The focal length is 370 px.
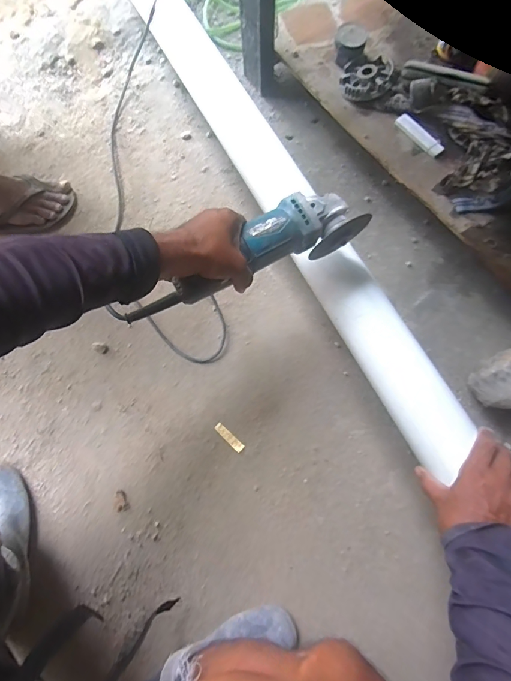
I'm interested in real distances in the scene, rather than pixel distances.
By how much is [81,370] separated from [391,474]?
23.08 inches

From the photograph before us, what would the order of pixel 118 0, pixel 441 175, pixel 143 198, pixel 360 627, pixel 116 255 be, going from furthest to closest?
pixel 118 0, pixel 143 198, pixel 441 175, pixel 360 627, pixel 116 255

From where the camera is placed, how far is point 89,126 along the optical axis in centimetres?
80.7

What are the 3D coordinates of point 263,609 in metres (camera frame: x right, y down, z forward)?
(0.012, 0.413, 0.562)

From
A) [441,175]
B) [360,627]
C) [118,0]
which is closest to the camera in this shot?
[360,627]

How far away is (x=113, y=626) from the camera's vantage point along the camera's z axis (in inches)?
22.70

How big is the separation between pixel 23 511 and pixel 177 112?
836 mm

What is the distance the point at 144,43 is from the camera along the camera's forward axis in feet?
2.75

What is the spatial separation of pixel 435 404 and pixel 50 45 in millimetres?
1068

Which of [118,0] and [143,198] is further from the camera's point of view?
[118,0]

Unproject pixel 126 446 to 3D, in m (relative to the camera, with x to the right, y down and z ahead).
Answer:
(-0.227, 0.187, 0.644)

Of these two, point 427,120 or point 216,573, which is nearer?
point 216,573

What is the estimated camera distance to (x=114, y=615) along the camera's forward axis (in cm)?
57.9

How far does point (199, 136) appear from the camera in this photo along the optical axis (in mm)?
797

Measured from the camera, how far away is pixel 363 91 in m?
0.69

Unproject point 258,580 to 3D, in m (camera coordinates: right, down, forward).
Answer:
(0.004, 0.384, 0.586)

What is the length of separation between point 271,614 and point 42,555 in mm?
379

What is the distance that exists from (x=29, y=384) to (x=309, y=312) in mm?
535

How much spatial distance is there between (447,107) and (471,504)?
25.89 inches

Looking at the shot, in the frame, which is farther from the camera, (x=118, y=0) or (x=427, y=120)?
(x=118, y=0)

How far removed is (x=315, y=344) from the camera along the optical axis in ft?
2.24

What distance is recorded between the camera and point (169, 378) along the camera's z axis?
673 mm

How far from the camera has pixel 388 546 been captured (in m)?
0.60
